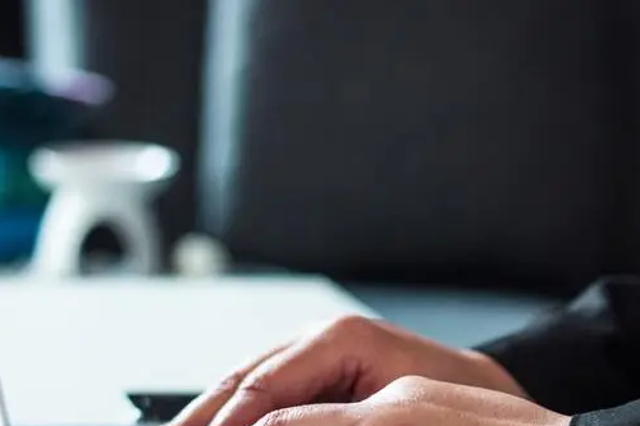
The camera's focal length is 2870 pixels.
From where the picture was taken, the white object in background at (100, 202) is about 2.28 m away.
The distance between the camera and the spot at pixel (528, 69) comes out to 2.33 m.
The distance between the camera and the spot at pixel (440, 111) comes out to 2.31 m.
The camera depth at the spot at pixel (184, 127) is 2.61 m.
